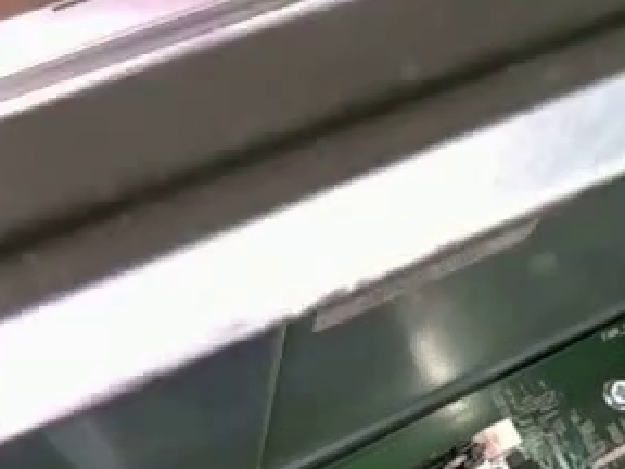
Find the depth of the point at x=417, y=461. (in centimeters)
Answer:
Depth: 19.5cm.
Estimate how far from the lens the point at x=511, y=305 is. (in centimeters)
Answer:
The camera is 14.5cm from the point at x=511, y=305.
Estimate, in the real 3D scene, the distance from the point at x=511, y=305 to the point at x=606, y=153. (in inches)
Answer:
3.6in or so.
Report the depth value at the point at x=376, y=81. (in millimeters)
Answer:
Looks like 56mm.
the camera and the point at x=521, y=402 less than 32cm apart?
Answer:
Yes.
